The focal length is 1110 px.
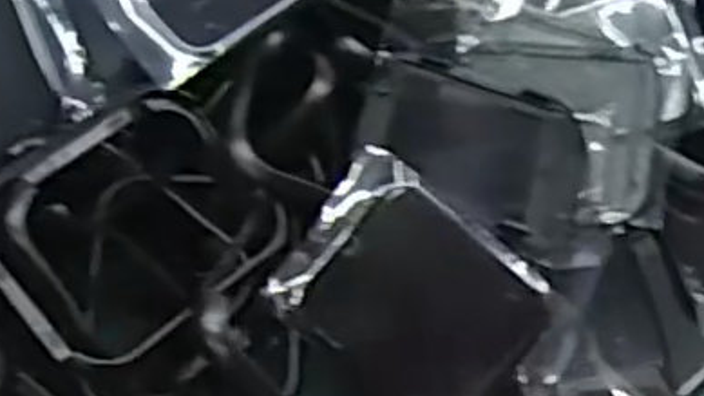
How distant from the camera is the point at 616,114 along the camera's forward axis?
0.677ft

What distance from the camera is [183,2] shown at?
0.184m

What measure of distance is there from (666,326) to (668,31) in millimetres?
56

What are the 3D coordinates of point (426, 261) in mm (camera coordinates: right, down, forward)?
(13, 11, 186)

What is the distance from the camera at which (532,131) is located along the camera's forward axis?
0.663 ft

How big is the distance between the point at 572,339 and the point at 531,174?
0.098ft

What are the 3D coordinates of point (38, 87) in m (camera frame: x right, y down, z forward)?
(-0.052, -0.018, 0.186)

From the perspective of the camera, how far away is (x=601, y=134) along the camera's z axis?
8.14 inches

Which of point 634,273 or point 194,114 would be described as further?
point 634,273

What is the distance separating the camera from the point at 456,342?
187 millimetres

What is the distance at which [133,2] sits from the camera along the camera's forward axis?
0.595ft

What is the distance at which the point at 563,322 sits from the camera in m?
0.191

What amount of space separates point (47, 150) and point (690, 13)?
0.120m

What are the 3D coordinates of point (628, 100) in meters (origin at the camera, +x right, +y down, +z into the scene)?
(0.052, -0.018, 0.206)

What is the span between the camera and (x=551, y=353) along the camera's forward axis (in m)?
0.190

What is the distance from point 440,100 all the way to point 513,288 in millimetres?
37

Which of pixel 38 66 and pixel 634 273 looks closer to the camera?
pixel 38 66

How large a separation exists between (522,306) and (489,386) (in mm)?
15

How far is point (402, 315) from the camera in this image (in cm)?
18.5
